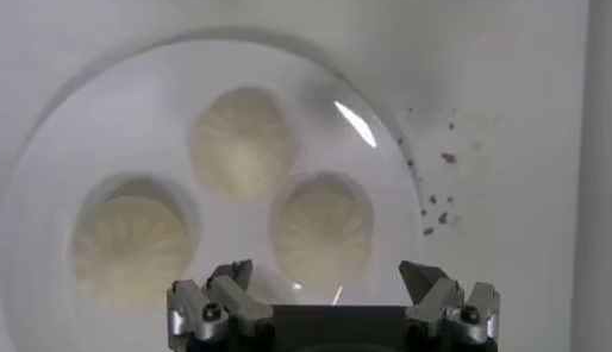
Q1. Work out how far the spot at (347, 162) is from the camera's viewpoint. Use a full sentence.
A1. The camera is separated from the spot at (347, 162) by 33.2 cm.

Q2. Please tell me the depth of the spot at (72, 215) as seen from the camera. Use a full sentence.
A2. In camera coordinates, the spot at (72, 215) has a depth of 28.1 cm.

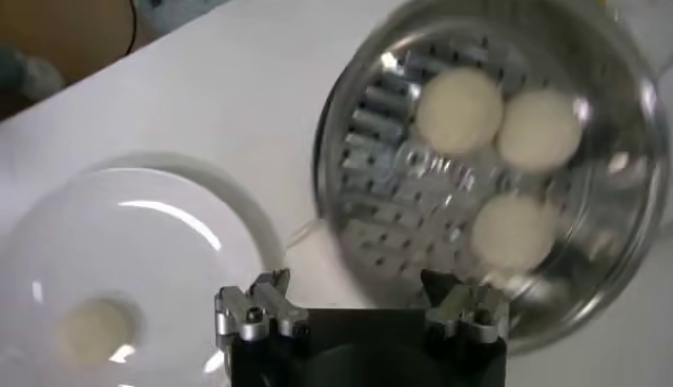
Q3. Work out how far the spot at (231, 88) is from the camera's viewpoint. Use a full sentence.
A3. The camera is separated from the spot at (231, 88) by 43.5 cm.

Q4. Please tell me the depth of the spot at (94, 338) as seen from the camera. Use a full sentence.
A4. In camera coordinates, the spot at (94, 338) has a depth of 39.7 cm.

